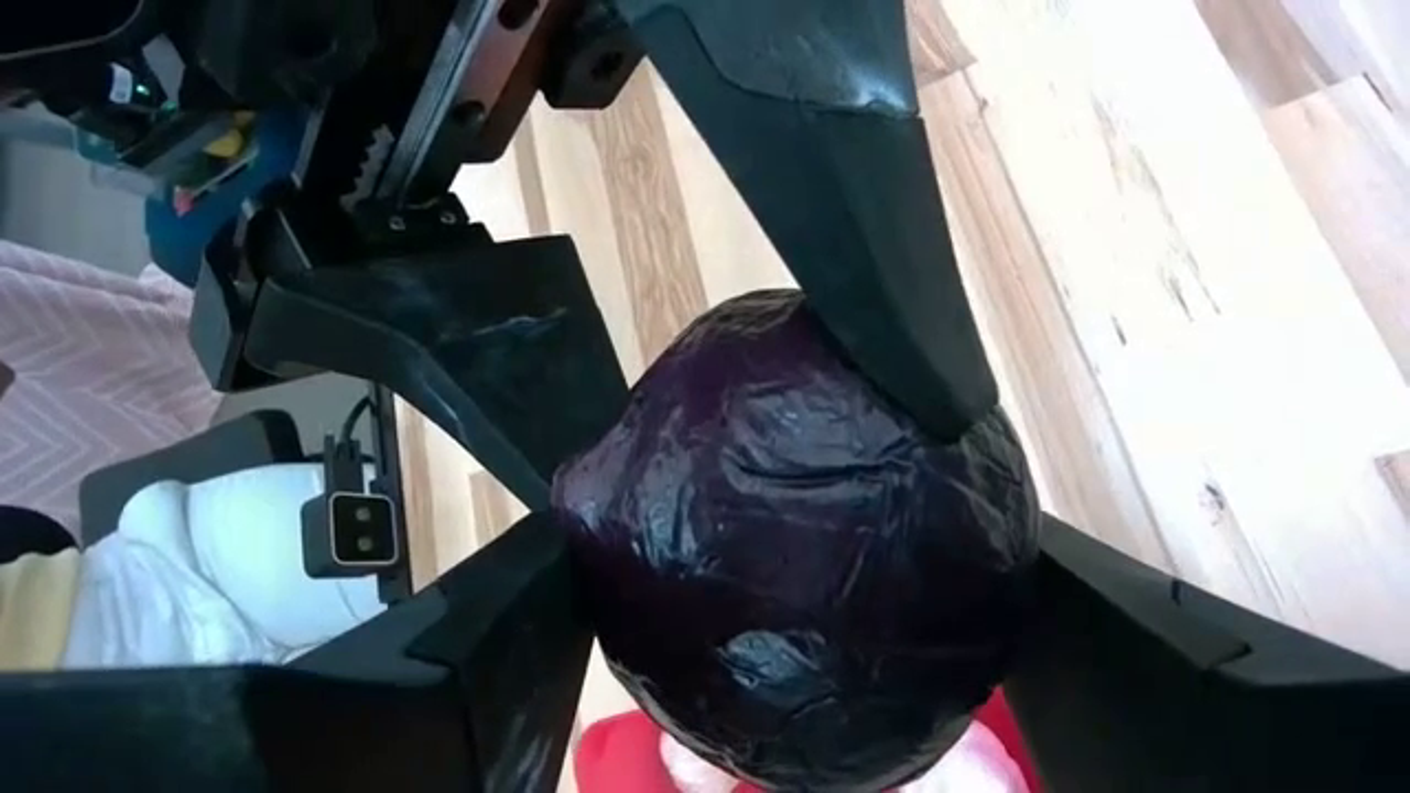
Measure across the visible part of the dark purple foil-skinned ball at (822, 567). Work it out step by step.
Real size: about 5.2 cm
Opposite edges: (604, 438), (1002, 674)
Apparent size = sqrt((1002 - 604)^2 + (674 - 438)^2) = 463 px
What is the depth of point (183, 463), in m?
0.857
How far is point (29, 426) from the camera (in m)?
1.104
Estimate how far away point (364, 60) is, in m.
0.103
